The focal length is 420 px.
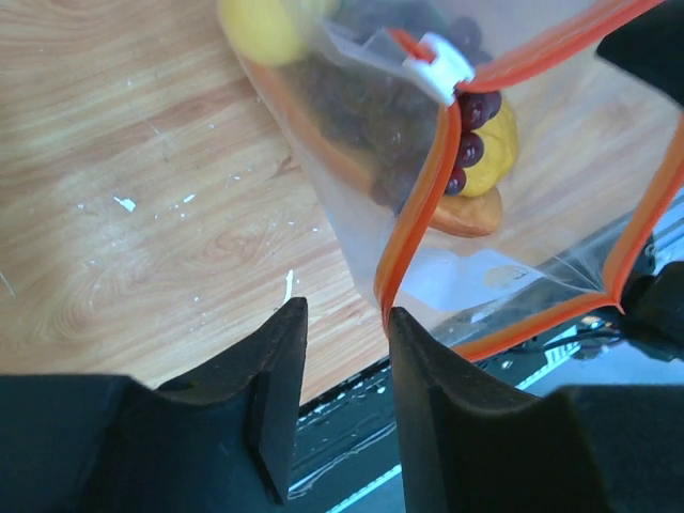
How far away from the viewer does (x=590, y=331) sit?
0.498 m

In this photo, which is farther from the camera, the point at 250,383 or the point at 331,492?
the point at 331,492

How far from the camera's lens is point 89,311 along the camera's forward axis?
30.1 cm

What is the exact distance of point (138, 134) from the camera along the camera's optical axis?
0.282 metres

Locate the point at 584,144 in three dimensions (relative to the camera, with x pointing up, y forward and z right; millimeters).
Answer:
(118, 422, 240)

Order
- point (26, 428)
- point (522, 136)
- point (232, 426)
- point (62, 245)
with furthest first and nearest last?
point (522, 136)
point (62, 245)
point (232, 426)
point (26, 428)

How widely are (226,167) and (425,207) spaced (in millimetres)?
206

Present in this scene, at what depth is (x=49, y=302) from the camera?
0.954 ft

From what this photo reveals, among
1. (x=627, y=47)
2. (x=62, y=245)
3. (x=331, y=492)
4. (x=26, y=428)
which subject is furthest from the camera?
(x=331, y=492)

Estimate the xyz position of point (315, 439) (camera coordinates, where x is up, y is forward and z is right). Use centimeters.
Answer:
(-17.4, 40.2, -3.2)

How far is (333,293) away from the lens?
14.46 inches

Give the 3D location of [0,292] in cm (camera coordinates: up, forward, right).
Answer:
(-2.2, 27.9, -23.5)

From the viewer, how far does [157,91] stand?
0.918 feet

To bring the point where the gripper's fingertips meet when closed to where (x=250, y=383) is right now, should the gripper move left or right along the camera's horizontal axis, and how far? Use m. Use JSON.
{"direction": "left", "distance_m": 0.017}

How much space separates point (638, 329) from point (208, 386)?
0.420 meters

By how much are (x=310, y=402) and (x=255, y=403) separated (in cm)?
33.4

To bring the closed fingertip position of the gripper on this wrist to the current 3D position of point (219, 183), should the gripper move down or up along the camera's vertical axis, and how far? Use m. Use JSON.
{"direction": "up", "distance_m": 0.076}

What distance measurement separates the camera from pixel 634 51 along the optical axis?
5.58 inches

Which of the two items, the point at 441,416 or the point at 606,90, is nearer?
the point at 441,416

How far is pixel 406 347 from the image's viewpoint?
10.3 centimetres

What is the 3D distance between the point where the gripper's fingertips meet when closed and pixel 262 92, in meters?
0.204

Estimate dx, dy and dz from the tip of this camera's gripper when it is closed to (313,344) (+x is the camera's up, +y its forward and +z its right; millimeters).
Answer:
(-57, 224, -30)

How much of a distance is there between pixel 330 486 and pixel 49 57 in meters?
0.426

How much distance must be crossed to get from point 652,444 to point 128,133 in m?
0.319

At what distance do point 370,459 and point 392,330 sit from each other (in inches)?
13.68

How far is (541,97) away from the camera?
0.389m

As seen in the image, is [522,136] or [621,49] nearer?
[621,49]
